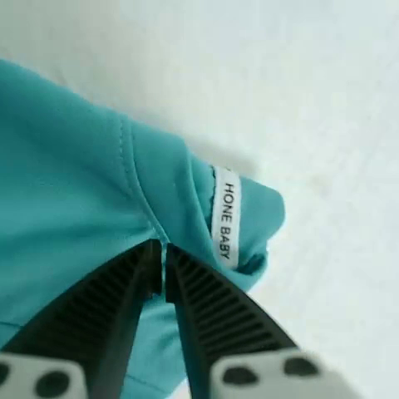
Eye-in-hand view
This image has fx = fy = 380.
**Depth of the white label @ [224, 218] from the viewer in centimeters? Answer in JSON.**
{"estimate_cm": 15}

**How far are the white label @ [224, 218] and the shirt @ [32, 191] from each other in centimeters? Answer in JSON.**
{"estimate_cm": 7}

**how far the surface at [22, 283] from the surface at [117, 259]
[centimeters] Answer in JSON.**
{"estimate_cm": 5}

